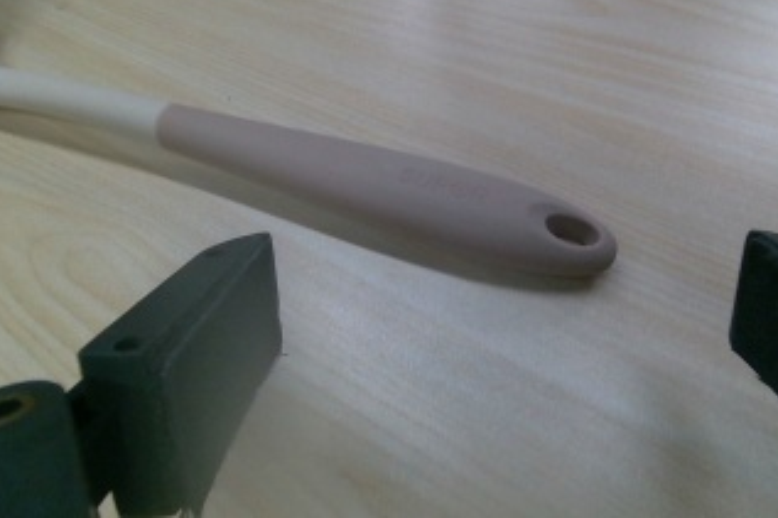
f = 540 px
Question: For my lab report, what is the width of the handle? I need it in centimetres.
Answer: 1.9 cm.

